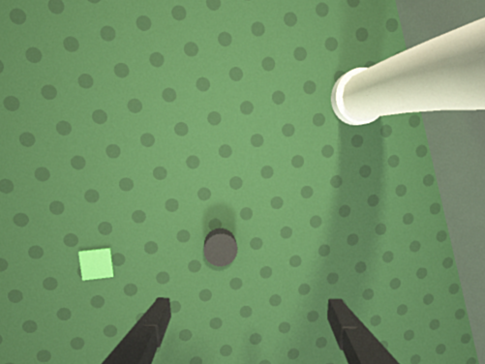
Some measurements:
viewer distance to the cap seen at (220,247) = 39.5 cm
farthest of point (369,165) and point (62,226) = point (369,165)
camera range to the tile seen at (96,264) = 39.7 cm
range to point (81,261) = 39.4 cm
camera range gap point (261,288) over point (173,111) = 5.9 cm
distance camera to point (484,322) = 48.2 cm
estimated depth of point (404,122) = 44.4 cm
